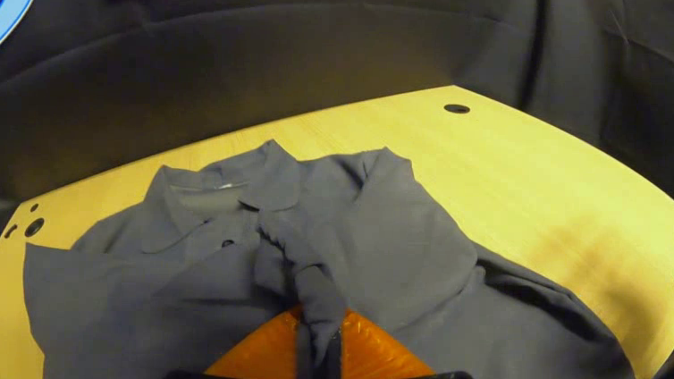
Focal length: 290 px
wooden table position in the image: x=535, y=184
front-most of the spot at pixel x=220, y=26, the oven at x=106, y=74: no oven in this image
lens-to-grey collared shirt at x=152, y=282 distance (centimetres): 22
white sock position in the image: not in view
